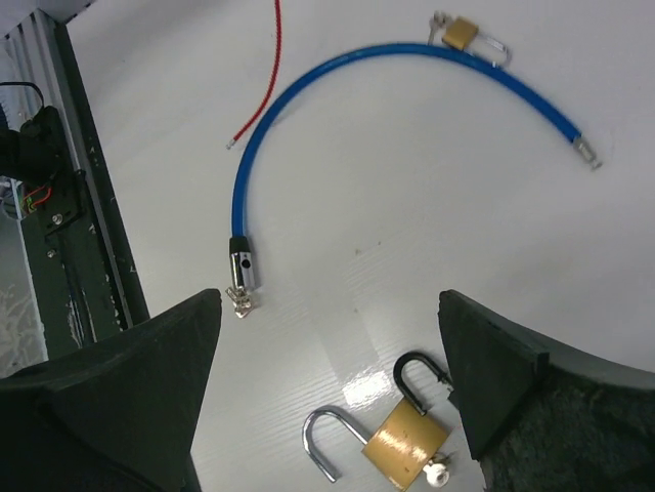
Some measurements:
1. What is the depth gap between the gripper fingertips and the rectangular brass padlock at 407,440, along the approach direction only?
1.8cm more.
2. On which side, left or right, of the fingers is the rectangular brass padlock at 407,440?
Pretty sure it's right.
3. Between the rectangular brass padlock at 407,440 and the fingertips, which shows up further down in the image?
The rectangular brass padlock at 407,440 is further down in the image.
